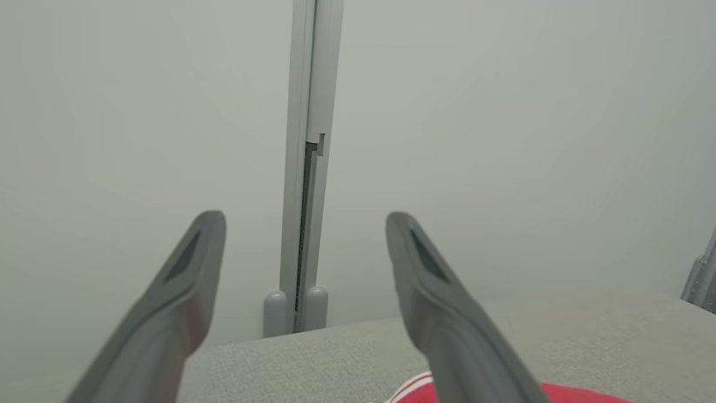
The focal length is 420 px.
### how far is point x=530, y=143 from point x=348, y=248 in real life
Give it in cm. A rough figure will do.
37 cm

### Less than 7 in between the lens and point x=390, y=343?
no

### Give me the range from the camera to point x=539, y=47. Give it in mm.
706 mm

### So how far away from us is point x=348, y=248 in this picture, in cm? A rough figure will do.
70 cm

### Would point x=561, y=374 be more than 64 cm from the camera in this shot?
no

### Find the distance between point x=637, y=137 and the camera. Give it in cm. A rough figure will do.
87 cm

